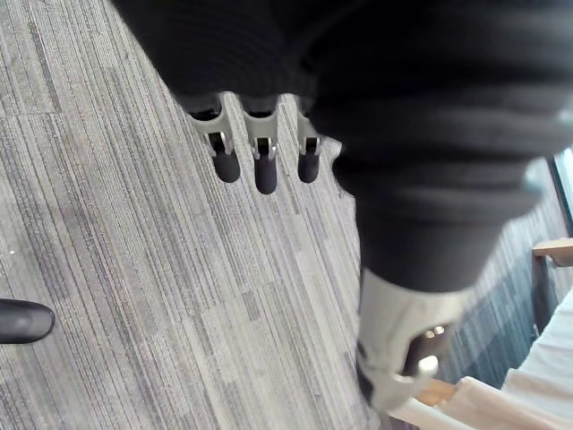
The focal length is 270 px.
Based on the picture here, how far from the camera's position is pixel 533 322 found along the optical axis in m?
1.321

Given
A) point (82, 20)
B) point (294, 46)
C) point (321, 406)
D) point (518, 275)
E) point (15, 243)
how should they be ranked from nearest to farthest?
point (294, 46) < point (15, 243) < point (82, 20) < point (321, 406) < point (518, 275)

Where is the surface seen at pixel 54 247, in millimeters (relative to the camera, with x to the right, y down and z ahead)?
(-420, 45, 473)

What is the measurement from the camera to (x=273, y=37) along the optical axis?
59mm

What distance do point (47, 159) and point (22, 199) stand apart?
0.268ft

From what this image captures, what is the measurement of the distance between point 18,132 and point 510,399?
44.80 inches

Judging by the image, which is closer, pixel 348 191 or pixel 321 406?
pixel 348 191

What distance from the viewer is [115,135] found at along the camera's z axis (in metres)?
0.550

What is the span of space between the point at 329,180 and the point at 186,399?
67.5 centimetres

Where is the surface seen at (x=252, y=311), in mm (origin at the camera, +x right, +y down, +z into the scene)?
(-102, 215, 654)

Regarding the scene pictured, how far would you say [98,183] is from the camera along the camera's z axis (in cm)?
52.2

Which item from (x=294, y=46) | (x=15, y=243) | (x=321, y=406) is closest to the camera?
(x=294, y=46)

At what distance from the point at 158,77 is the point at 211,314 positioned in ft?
1.793

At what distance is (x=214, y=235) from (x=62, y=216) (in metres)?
0.275

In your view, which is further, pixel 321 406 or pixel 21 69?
pixel 321 406

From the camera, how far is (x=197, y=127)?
12.7 cm

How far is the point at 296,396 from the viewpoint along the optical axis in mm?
684

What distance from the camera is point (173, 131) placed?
0.615 metres

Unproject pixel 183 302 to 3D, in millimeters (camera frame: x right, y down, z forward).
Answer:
(-235, 170, 573)

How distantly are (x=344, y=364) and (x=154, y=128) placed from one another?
78.5cm

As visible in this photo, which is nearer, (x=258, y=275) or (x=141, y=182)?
(x=141, y=182)

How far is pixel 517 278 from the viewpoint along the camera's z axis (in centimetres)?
129.8

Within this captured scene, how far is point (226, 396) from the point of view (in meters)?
0.592
